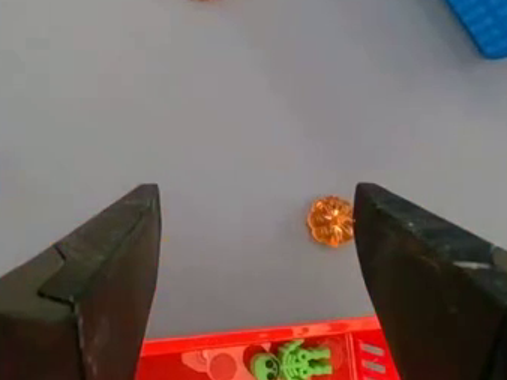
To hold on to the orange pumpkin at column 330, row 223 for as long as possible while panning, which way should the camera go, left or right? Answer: right
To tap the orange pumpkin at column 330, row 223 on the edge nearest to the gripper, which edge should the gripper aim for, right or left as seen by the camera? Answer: left
